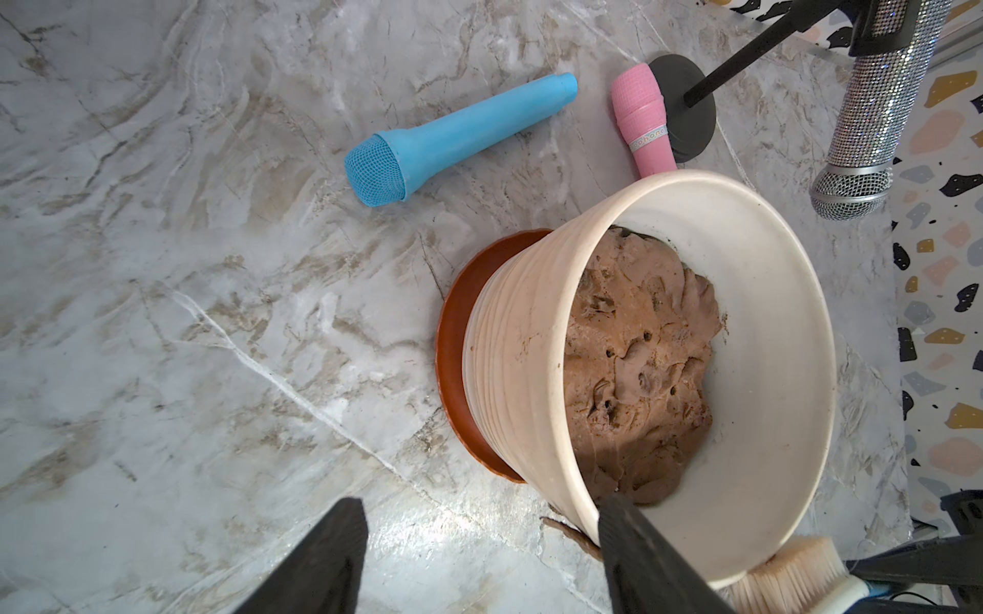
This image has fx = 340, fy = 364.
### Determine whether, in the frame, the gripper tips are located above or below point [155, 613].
In the frame, the gripper tips are above point [155, 613].

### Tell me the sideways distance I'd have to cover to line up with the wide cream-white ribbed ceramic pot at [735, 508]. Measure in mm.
It's 161 mm to the right.

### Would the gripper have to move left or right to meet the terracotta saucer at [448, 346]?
I'd say left.

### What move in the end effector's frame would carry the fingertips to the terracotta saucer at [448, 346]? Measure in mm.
It's 30 mm to the left, 63 mm down and 189 mm forward in the gripper's frame.

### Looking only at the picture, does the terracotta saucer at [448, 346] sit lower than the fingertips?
No.

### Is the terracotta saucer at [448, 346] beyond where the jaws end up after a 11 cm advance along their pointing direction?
Yes.

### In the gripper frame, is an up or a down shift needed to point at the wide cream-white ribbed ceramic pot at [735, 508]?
The gripper should go down.

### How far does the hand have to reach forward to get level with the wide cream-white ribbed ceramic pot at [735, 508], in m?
0.083 m in the pointing direction.

